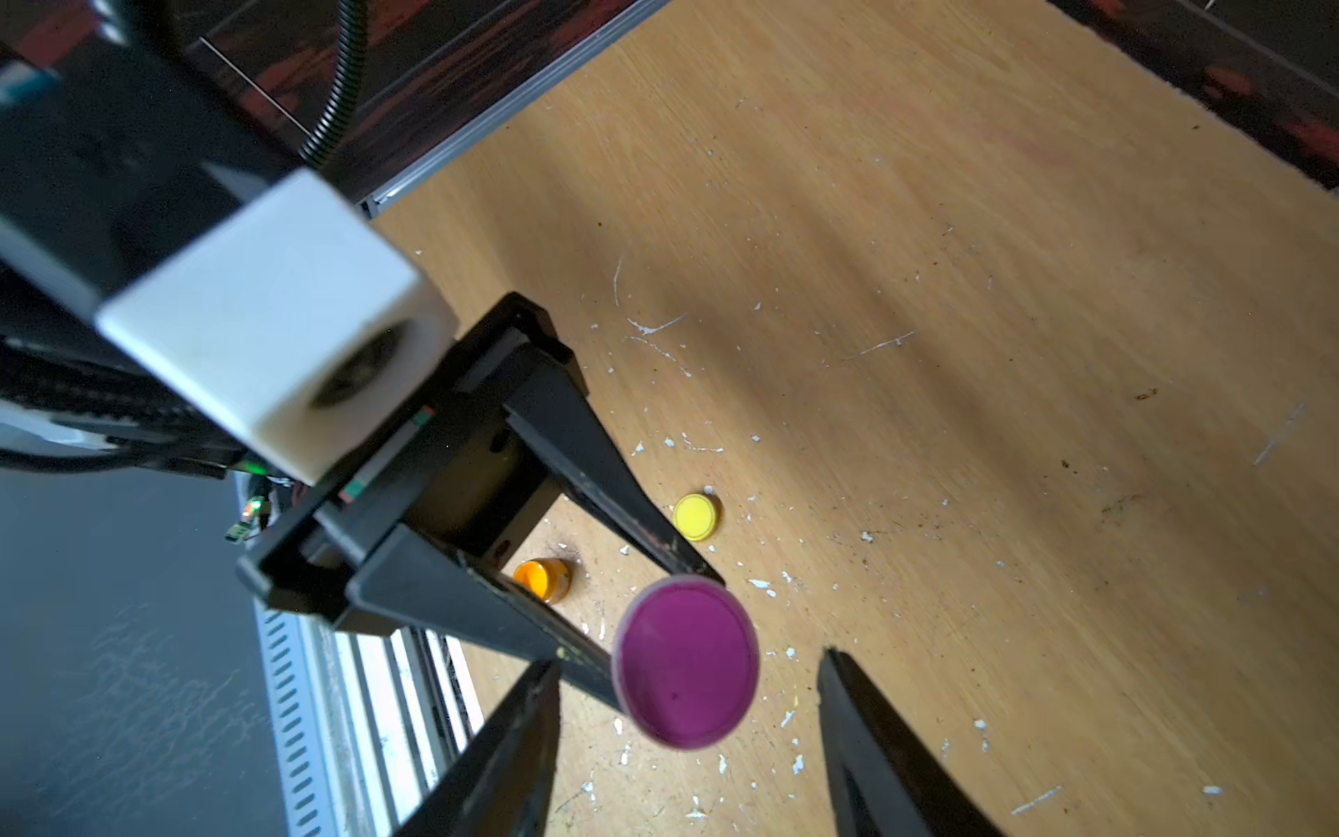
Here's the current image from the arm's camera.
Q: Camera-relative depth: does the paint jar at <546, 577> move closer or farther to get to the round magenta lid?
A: Closer
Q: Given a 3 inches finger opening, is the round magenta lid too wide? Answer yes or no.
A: No
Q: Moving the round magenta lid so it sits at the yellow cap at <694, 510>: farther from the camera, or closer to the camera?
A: Farther
